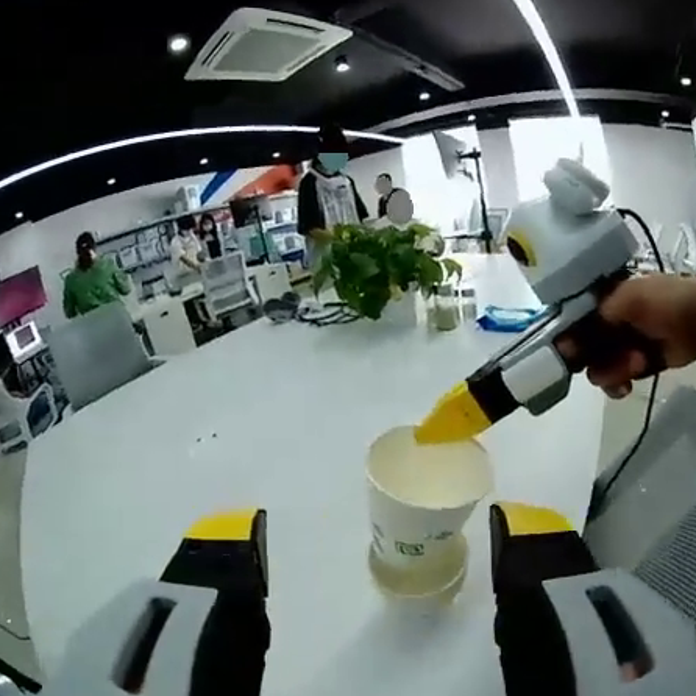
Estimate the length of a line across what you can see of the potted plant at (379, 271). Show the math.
Real span ≈ 39.1 cm
Edges: (314, 273), (460, 270)
Span in pixels = √((460 − 314)² + (273 − 270)²) = 146 px
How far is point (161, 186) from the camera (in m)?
4.097
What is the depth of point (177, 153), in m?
3.746
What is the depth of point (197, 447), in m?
0.526
